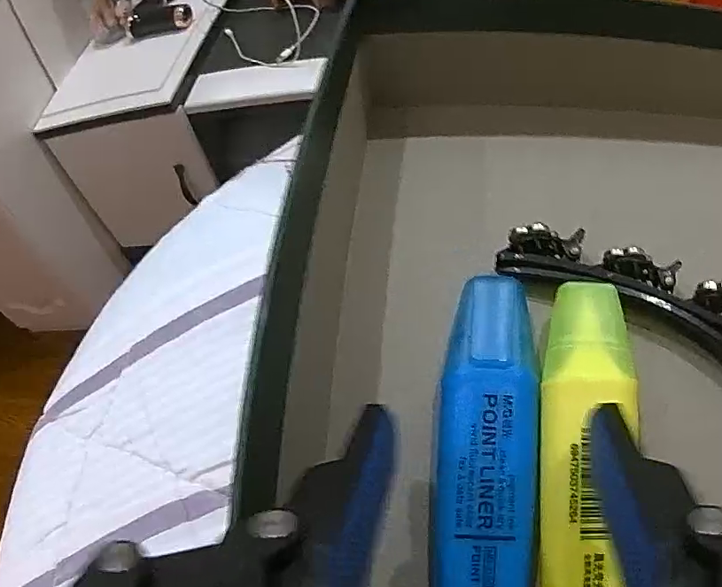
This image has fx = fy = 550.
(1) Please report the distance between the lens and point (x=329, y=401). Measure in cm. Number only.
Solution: 15.4
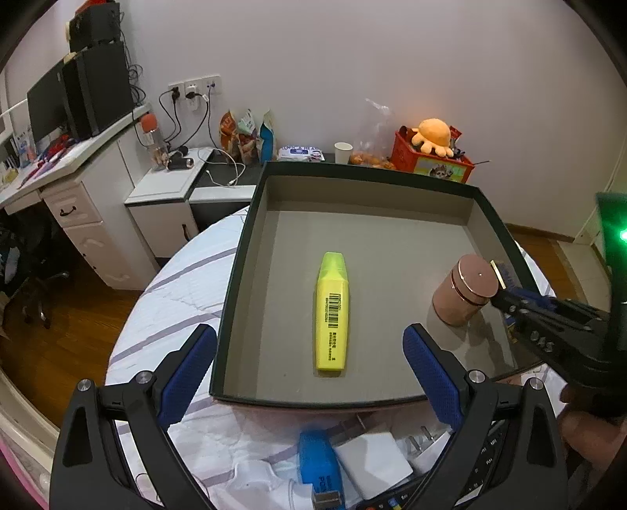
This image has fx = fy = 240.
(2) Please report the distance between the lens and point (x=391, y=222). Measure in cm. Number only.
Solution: 28.1
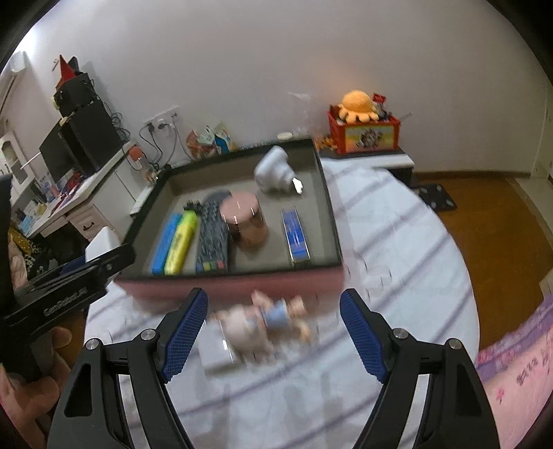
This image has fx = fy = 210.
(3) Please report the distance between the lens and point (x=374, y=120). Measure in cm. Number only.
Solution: 78.7
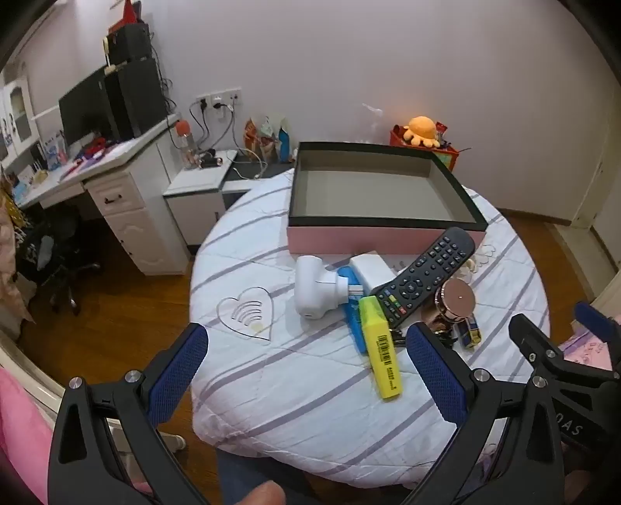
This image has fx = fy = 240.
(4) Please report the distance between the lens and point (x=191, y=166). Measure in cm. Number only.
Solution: 108.7
